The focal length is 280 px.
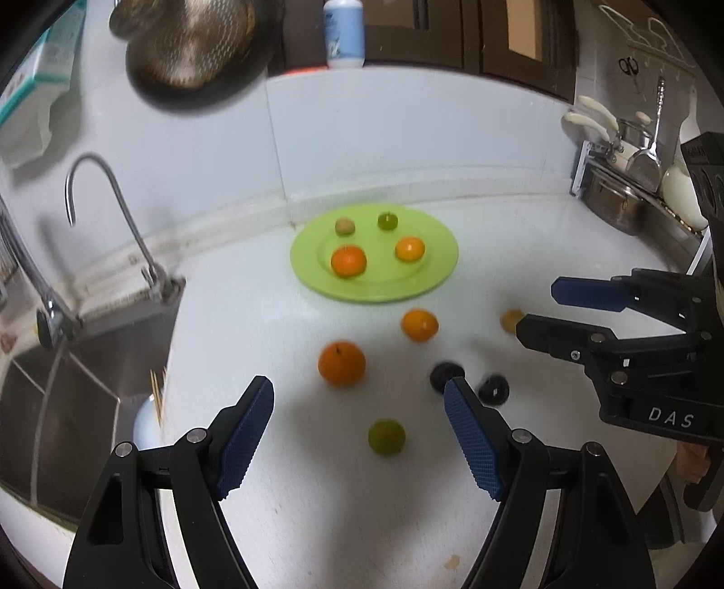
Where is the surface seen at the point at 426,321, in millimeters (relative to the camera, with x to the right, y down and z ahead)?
(63, 13, 251)

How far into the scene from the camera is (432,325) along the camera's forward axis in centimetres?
25.2

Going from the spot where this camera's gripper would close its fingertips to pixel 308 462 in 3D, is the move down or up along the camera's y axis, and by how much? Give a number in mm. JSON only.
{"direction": "down", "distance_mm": 86}

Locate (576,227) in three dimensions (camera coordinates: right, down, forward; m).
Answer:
(0.447, -0.165, 0.424)

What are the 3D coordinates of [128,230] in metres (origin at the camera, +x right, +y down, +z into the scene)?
(-0.399, -0.133, 0.346)

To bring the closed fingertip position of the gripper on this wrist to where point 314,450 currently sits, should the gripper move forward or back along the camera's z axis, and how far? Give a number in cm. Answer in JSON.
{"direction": "forward", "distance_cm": 6.7}

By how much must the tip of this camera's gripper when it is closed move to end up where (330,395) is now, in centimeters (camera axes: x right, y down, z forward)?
(-2.5, 4.1, 10.2)

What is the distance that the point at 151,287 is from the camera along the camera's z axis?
0.31 m

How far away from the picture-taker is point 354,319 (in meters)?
0.29

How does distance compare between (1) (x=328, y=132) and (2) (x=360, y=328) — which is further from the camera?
(1) (x=328, y=132)

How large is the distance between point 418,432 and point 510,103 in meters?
0.57

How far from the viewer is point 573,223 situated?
17.13 inches

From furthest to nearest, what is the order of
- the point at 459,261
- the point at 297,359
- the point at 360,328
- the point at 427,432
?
the point at 459,261 → the point at 360,328 → the point at 297,359 → the point at 427,432

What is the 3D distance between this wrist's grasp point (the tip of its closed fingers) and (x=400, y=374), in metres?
0.12

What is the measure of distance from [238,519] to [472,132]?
0.62 m

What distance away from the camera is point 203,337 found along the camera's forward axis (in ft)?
0.93

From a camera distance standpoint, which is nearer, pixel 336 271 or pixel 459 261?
pixel 336 271

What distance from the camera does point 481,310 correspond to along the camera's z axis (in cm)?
28.8

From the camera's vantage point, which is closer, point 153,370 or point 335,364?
point 335,364

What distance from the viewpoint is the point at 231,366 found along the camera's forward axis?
0.840 ft

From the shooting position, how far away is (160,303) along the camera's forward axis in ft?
1.15

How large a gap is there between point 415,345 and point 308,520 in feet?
0.60

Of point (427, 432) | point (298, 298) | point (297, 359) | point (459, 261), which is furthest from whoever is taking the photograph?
point (459, 261)

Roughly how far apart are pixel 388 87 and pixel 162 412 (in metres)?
0.52

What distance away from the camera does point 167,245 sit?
15.11 inches

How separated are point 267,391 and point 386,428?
0.11 metres

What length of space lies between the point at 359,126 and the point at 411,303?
0.29 m
